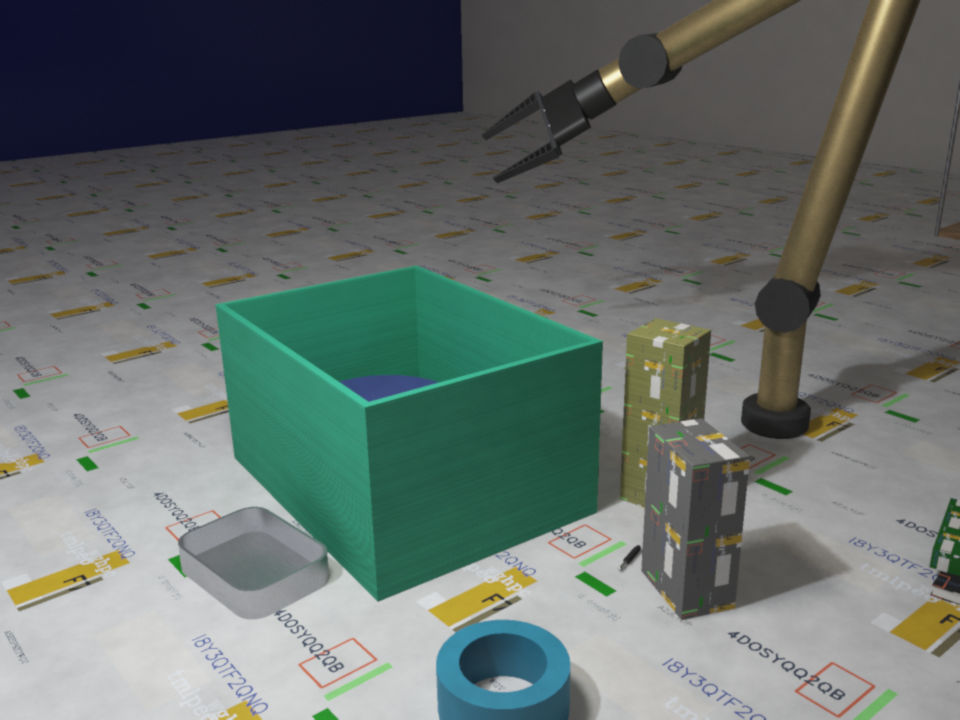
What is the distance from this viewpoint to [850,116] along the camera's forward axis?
1.129m

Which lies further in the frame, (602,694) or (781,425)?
(781,425)

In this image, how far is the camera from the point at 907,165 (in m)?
3.264

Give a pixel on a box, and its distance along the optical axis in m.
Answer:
(659, 391), 1.064 m

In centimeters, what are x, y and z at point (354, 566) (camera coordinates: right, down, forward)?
(-13.4, 22.0, 99.1)

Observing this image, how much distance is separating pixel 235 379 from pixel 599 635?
22.33 inches

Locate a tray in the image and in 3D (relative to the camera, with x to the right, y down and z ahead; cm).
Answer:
[254, 562], at (-24.8, 22.3, 102.6)

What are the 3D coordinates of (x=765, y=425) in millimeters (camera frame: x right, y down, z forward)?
(396, 91, 1292)

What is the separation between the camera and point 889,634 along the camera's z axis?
0.899 metres

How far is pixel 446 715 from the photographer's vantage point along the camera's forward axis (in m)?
0.781

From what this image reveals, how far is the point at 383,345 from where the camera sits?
4.405 ft

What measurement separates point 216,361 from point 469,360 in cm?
55.9

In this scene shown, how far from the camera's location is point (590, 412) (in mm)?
1061

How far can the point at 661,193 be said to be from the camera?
290.6 cm

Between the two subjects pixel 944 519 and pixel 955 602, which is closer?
pixel 955 602

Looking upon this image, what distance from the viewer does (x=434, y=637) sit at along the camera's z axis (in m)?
0.905

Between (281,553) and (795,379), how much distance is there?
2.381ft

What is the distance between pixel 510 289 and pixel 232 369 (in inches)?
35.11

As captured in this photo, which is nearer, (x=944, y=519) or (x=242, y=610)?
(x=242, y=610)
